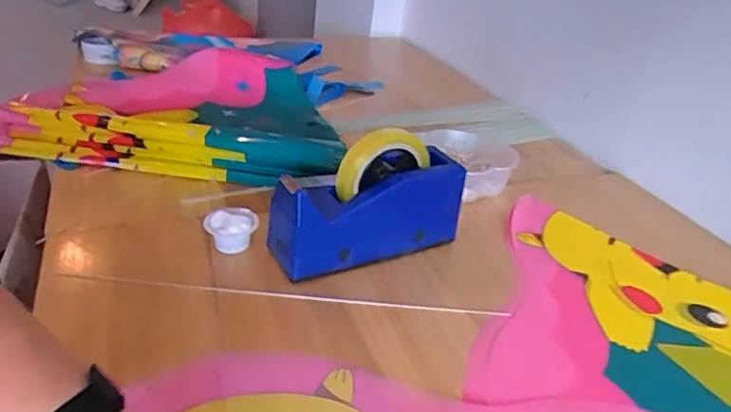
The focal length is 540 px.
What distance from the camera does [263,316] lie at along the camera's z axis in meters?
0.494

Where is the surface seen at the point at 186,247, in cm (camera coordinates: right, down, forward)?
(-19.4, 4.5, 58.6)

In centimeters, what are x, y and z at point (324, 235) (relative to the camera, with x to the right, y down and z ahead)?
(-4.0, 2.9, 52.5)

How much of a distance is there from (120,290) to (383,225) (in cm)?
25.6

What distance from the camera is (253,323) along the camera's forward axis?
488mm

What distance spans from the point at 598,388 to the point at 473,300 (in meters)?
0.134

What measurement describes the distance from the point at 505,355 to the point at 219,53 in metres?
0.789

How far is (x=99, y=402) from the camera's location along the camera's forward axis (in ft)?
0.957

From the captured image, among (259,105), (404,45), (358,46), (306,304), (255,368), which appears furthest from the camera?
(358,46)

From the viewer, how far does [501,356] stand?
47.5cm

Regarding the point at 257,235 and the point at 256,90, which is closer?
the point at 257,235

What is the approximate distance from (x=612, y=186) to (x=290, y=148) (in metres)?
0.444

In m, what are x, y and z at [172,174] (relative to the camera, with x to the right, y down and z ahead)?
(-0.251, -0.041, 0.702)

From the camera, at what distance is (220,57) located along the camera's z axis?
1.009 metres

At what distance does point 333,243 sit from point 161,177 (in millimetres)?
293

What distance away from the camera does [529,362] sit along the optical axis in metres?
0.466

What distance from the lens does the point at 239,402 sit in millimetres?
409

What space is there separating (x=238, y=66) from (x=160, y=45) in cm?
26.2

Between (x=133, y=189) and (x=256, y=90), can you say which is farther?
(x=256, y=90)

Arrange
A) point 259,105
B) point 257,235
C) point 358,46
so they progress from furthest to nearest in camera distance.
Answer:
point 358,46 > point 259,105 > point 257,235

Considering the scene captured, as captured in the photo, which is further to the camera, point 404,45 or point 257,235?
point 404,45

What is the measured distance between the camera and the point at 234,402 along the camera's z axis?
16.10 inches

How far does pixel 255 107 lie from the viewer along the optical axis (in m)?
0.916
